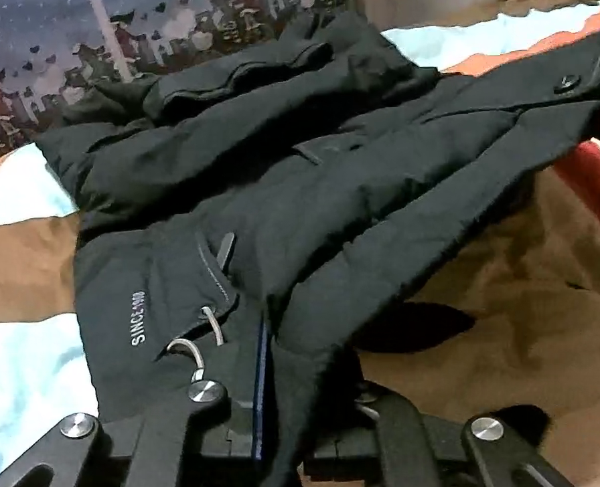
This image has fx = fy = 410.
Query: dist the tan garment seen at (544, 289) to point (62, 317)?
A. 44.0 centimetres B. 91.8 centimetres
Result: A.
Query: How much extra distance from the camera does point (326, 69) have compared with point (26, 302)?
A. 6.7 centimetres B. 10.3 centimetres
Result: B.
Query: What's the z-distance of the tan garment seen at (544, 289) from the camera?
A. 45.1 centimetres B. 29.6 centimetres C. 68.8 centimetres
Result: B.
